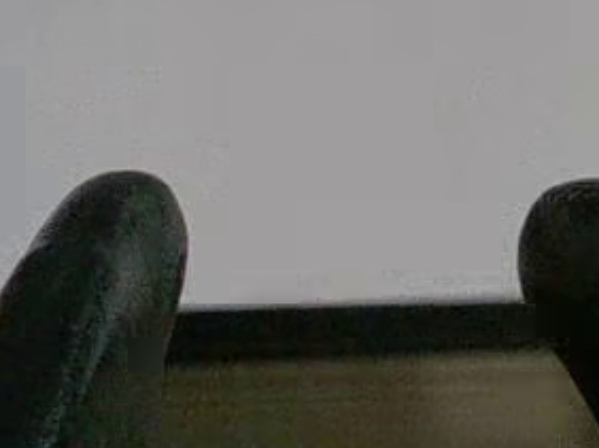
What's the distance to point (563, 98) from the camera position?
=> 22.1 centimetres
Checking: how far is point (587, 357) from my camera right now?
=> 8.9 centimetres
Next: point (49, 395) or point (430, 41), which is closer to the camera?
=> point (49, 395)
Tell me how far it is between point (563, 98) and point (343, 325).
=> 9.5 centimetres
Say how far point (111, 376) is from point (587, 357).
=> 4.9 centimetres
